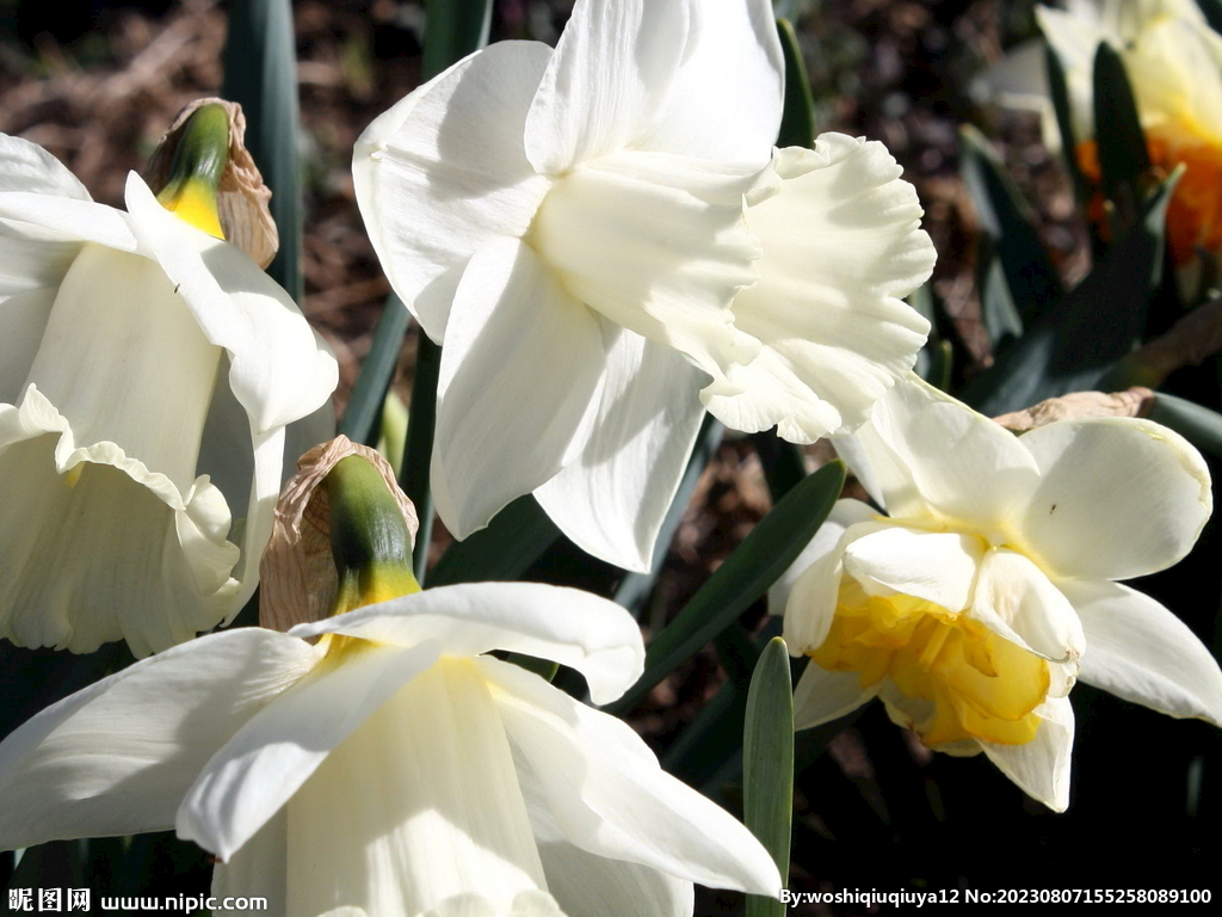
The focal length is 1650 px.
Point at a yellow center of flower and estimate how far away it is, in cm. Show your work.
Location: (937, 666)
Opposite edges: (834, 617), (1037, 718)
Apparent size = √((1037 - 834)² + (718 - 617)²) = 227 px
Physical size ≈ 3.1 cm
Distance from the camera = focal length · physical size / apparent size = 1650 · 3.1 / 227 = 22.5 cm
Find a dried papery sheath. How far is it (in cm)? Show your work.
Location: (310, 537)
Opposite edges: (269, 625), (366, 447)
Apparent size = √((366 - 269)² + (625 - 447)²) = 203 px
Physical size ≈ 2.4 cm
Distance from the camera = focal length · physical size / apparent size = 1650 · 2.4 / 203 = 19.5 cm
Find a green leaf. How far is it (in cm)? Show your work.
Location: (742, 576)
Opposite edges: (615, 711), (843, 463)
Apparent size = √((843 - 615)² + (711 - 463)²) = 337 px
Physical size ≈ 4.7 cm
Distance from the camera = focal length · physical size / apparent size = 1650 · 4.7 / 337 = 23.0 cm
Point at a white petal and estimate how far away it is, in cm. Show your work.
Location: (507, 627)
Opposite edges: (295, 627), (642, 642)
Apparent size = √((642 - 295)² + (642 - 627)²) = 347 px
Physical size ≈ 3.6 cm
Distance from the camera = focal length · physical size / apparent size = 1650 · 3.6 / 347 = 17.1 cm
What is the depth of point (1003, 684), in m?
0.218
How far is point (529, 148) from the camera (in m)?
0.204
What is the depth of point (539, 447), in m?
0.212
